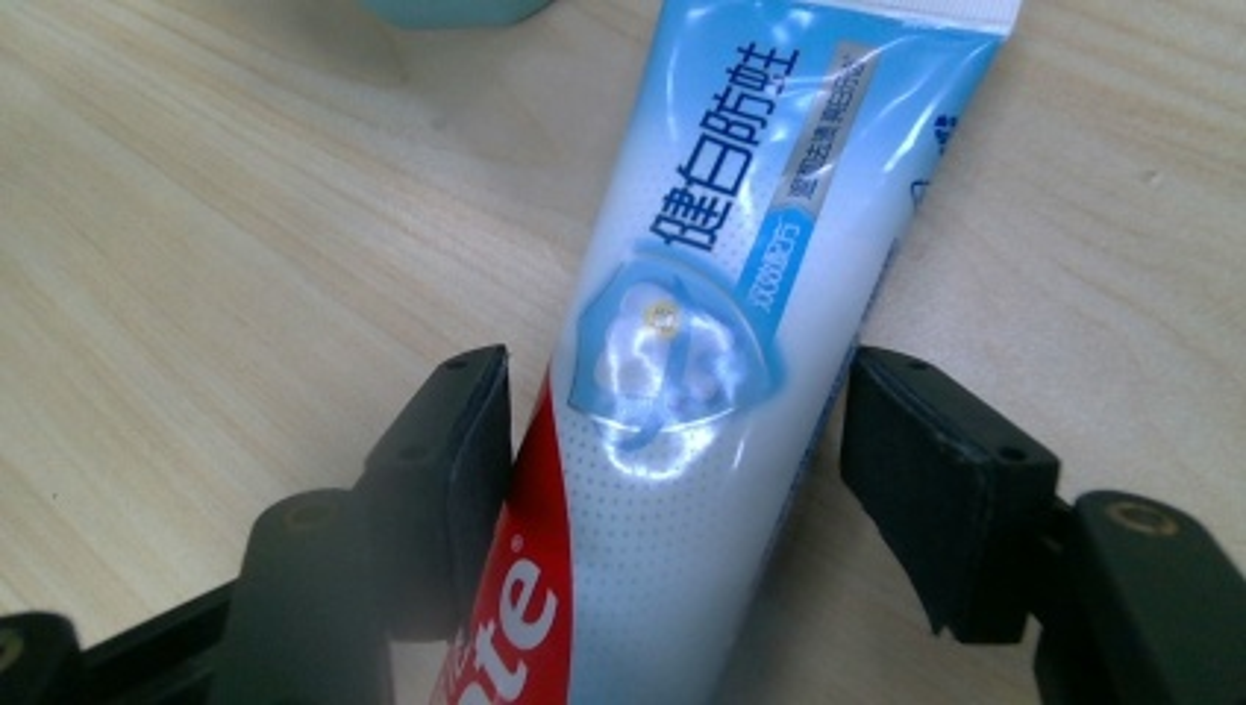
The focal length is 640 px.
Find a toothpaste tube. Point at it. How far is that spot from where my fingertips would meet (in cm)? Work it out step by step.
Where the fingertips would meet: pixel (672, 388), depth ≈ 11.2 cm
Toothpaste tube: pixel (803, 101), depth ≈ 10.0 cm
Forward = object depth - fingertip depth = 10.0 - 11.2 = -1.2 cm
Right of the fingertips ≈ 2.0 cm
Down from the fingertips ≈ -4.6 cm
Total distance = √(forward² + right² + down²) = √((-1.2)² + 2.0² + (-4.6)²) = 5.2 cm
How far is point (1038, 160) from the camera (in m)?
0.105
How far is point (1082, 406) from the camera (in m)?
0.100
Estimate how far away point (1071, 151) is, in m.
0.104
